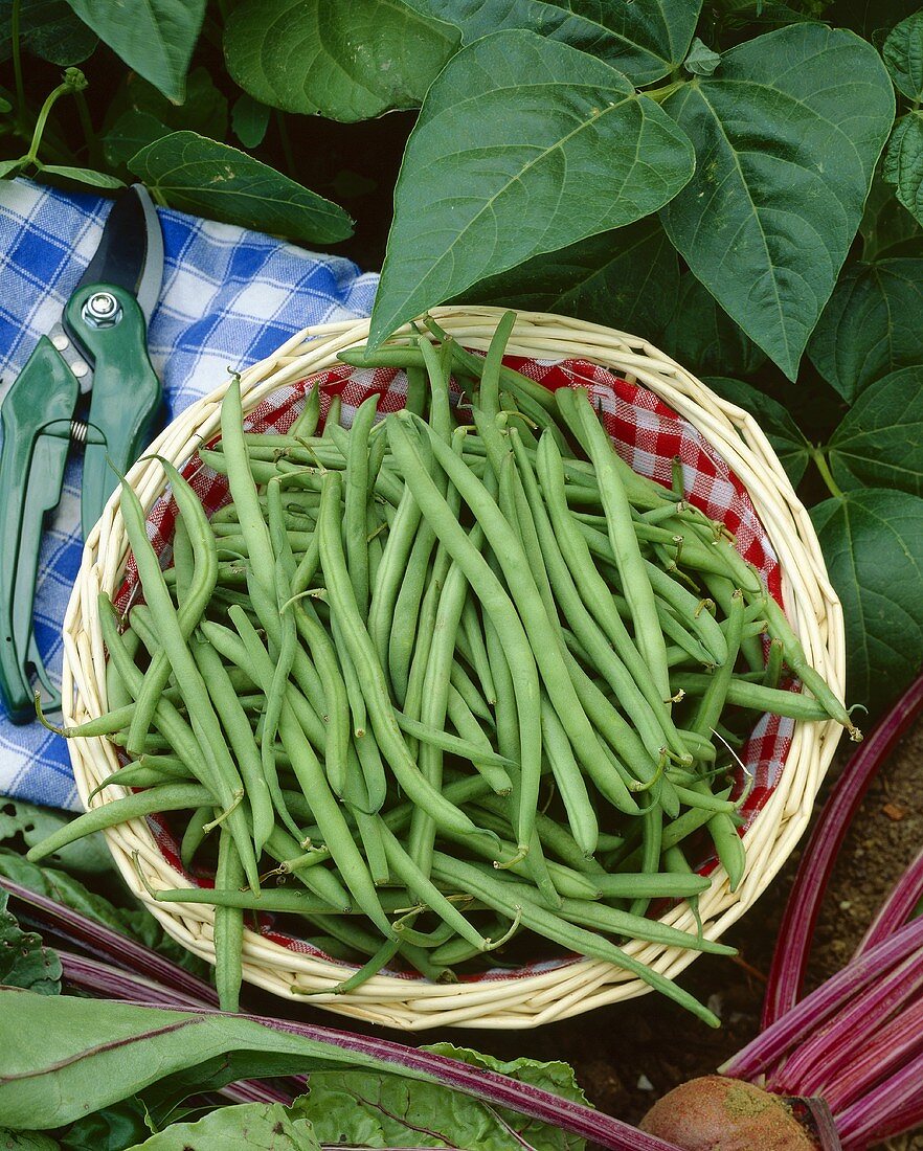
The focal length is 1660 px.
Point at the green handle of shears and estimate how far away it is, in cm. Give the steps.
Pixel: (113, 395)
Edges: (85, 538), (115, 287)
Span in pixels = sqrt((115 - 85)^2 + (538 - 287)^2) = 253 px
Actual span: about 10.7 cm
Depth = focal length * actual span / span in pixels = 1660 * 10.7 / 253 = 70.2 cm
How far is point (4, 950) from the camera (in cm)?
62.8
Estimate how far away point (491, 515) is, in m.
0.60
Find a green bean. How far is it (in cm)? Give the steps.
Pixel: (373, 669)
Edges: (324, 479), (439, 825)
Span in pixels = sqrt((439 - 324)^2 + (825 - 479)^2) = 365 px
Actual span: about 12.9 cm
Depth = focal length * actual span / span in pixels = 1660 * 12.9 / 365 = 58.7 cm
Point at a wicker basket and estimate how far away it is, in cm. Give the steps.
Pixel: (564, 974)
Edges: (127, 882), (806, 514)
Span in pixels = sqrt((806 - 127)^2 + (882 - 514)^2) = 772 px
Actual span: about 29.8 cm
Depth = focal length * actual span / span in pixels = 1660 * 29.8 / 772 = 64.1 cm
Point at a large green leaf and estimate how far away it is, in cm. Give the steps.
Pixel: (780, 176)
Edges: (751, 335), (807, 24)
Span in pixels = sqrt((807 - 751)^2 + (335 - 24)^2) = 316 px
Actual span: about 11.9 cm
Depth = focal length * actual span / span in pixels = 1660 * 11.9 / 316 = 62.5 cm
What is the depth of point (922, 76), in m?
0.66
